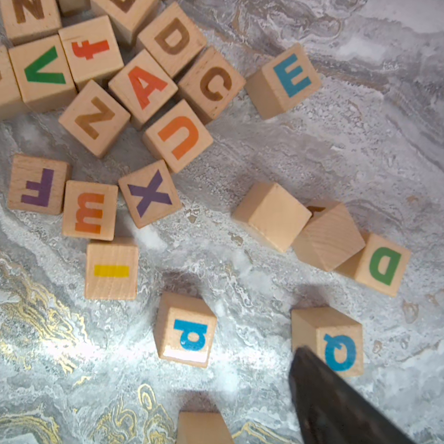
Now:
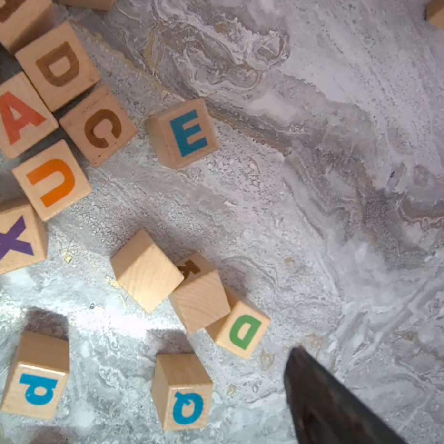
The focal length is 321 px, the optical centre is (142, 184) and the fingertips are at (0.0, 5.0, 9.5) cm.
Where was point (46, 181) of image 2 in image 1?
[174, 136]
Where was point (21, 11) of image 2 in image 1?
[139, 0]
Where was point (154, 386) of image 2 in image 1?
[295, 343]
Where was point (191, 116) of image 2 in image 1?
[291, 60]
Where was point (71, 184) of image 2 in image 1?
[195, 137]
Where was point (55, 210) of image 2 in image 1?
[185, 162]
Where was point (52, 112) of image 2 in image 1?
[172, 77]
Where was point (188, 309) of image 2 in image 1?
[321, 245]
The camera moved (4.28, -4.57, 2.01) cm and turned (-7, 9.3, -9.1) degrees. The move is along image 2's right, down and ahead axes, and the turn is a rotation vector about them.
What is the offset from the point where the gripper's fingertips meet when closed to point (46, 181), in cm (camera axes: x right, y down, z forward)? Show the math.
In image 1: (174, 136)
Lens distortion: small
With the camera's turn undone = (174, 136) rotated by (7, -9.3, 9.1) degrees = (133, 97)
Parallax in x = 133 - 46 = 87 px
Pixels from centre = 133 - 142 = -9 px
Depth = (focal length * move right - pixels from centre * move ahead) / parallax = (321 * 4.28 - (-9) * 2.01) / 87 = (1373.88 - (-18.09)) / 87 = 1391.97 / 87 = 16.0 cm
Right of the camera = (x - centre x) * depth / focal length = (46 - 142) * 16.0 / 321 = -4.8 cm
Down from the camera = (y - centre y) * depth / focal length = (181 - 184) * 16.0 / 321 = -0.1 cm
Offset = (right, down, depth) - fingertips = (-4.8, -0.1, 16.0) - (0.0, 5.0, 9.5) = (-4.8, -5.1, 6.5) cm
Would the fingertips close on that exact spot? no
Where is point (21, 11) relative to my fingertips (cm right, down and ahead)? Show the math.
In image 1: (139, 0)
Lens distortion: small
With the camera's turn undone = (139, 0) rotated by (7, -9.3, 9.1) degrees = (119, -60)
Parallax in x = 119 - 21 = 98 px
Pixels from centre = 119 - 142 = -23 px
Depth = (focal length * move right - pixels from centre * move ahead) / parallax = (321 * 4.28 - (-23) * 2.01) / 98 = (1373.88 - (-46.23)) / 98 = 1420.11 / 98 = 14.5 cm
Right of the camera ≈ -5.4 cm
Down from the camera ≈ -7.3 cm
Offset = (right, down, depth) - fingertips = (-5.4, -7.3, 14.5) - (0.0, 5.0, 9.5) = (-5.4, -12.3, 5.0) cm
Would the fingertips close on that exact spot? no
